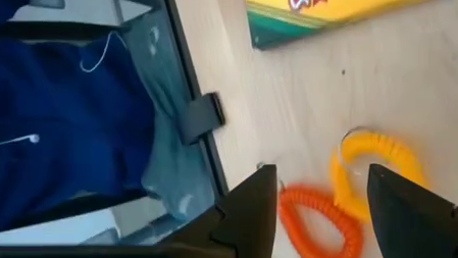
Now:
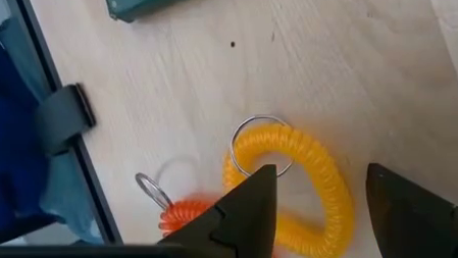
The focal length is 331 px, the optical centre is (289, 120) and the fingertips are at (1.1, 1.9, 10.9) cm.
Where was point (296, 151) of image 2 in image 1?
[389, 153]
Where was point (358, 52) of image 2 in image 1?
[443, 84]
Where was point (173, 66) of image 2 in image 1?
[293, 85]
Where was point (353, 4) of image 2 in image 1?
[441, 50]
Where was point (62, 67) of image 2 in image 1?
[202, 79]
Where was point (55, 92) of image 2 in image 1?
[196, 97]
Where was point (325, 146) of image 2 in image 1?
[412, 150]
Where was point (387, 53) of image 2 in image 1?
out of view
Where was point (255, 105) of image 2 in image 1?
[357, 117]
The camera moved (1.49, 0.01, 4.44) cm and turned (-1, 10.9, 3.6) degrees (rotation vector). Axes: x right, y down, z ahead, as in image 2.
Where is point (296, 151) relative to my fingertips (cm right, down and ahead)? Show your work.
Same point in image 1: (389, 153)
Lens distortion: small
Without the rotation = (389, 153) rotated by (1, -10.9, -3.6) degrees = (325, 142)
Disparity in x = 325 − 296 = 29 px
Pixels from centre = 325 − 289 = 36 px
Depth = (focal length × move right − pixels from centre × move ahead) ÷ disparity = (331 × 1.49 − 36 × 4.44) ÷ 29 = (493.19 − 159.84) ÷ 29 = 333.35 ÷ 29 = 11.5 cm
Right of the camera = (x − centre x) × depth ÷ focal length = (296 − 289) × 11.5 ÷ 331 = 0.2 cm
Down from the camera = (y − centre y) × depth ÷ focal length = (151 − 120) × 11.5 ÷ 331 = 1.1 cm
From the fingertips = (right, down, depth) − fingertips = (0.2, 1.1, 11.5) − (1.1, 1.9, 10.9) = (-0.9, -0.8, 0.6) cm
Between the fingers? maybe
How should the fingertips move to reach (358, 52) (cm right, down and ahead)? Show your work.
Same point in image 1: (443, 84)
Lens distortion: small
Without the rotation = (443, 84) rotated by (1, -10.9, -3.6) degrees = (370, 74)
Disparity in y = 74 − 52 = 22 px
Pixels from centre = 74 − 120 = -46 px
Depth = (focal length × move down − pixels from centre × move ahead) ÷ disparity = (331 × 0.01 − (-46) × 4.44) ÷ 22 = (3.31 − (-204.24)) ÷ 22 = 207.55 ÷ 22 = 9.4 cm
Right of the camera = (x − centre x) × depth ÷ focal length = (358 − 289) × 9.4 ÷ 331 = 2.0 cm
Down from the camera = (y − centre y) × depth ÷ focal length = (52 − 120) × 9.4 ÷ 331 = -1.9 cm
From the fingertips = (right, down, depth) − fingertips = (2.0, -1.9, 9.4) − (1.1, 1.9, 10.9) = (0.9, -3.8, -1.5) cm
Between the fingers? no
